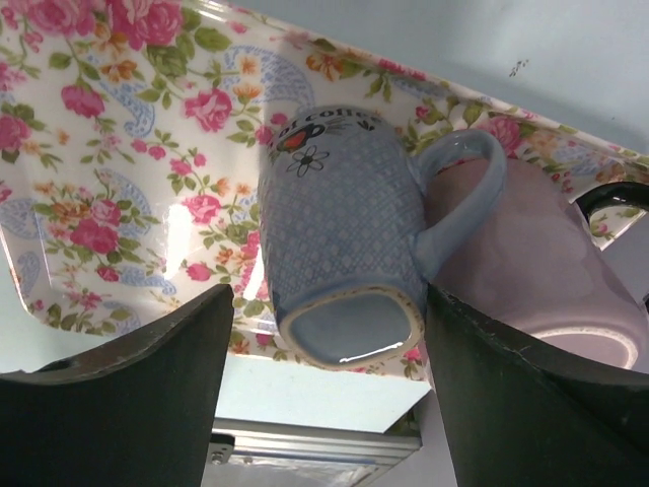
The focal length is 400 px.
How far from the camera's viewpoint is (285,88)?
0.157 m

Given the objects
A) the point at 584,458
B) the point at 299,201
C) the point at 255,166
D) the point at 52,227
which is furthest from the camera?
the point at 52,227

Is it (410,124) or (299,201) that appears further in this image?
(410,124)

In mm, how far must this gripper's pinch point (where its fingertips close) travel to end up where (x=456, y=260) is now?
54

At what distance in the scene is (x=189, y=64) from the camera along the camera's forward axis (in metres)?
0.149

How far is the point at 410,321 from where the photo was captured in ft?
0.398

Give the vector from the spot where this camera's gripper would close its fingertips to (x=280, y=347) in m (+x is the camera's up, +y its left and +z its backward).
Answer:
(-0.055, 0.033, -0.133)

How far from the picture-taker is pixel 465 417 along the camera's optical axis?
10.0 centimetres

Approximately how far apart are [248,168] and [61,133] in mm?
80

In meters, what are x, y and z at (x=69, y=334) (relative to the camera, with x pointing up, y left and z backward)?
(-0.063, 0.185, -0.279)

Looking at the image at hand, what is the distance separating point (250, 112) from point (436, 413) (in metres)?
0.389

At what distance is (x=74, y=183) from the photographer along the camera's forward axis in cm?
18.5

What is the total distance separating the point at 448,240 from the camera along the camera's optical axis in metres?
0.127

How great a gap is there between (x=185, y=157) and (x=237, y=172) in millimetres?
24

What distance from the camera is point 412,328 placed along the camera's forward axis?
123mm

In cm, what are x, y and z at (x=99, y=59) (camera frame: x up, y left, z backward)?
(7.0, 8.6, -14.7)

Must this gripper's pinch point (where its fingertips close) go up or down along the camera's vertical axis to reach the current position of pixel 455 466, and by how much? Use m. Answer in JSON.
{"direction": "down", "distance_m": 0.045}

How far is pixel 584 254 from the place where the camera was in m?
0.146

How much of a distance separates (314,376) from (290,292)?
0.787ft

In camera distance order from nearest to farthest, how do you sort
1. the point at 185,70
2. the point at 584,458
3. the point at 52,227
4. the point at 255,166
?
the point at 584,458 → the point at 185,70 → the point at 255,166 → the point at 52,227

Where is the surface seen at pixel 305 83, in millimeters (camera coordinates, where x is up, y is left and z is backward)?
(64, 9, -156)

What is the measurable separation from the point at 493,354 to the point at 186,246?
0.576 feet

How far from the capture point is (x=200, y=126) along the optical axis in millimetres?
167

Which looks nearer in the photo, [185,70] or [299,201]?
[299,201]

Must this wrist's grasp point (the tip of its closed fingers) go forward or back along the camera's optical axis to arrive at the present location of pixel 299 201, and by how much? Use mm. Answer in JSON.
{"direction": "back", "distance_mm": 20}

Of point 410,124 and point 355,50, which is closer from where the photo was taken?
point 355,50

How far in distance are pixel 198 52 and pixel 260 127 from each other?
0.120 ft
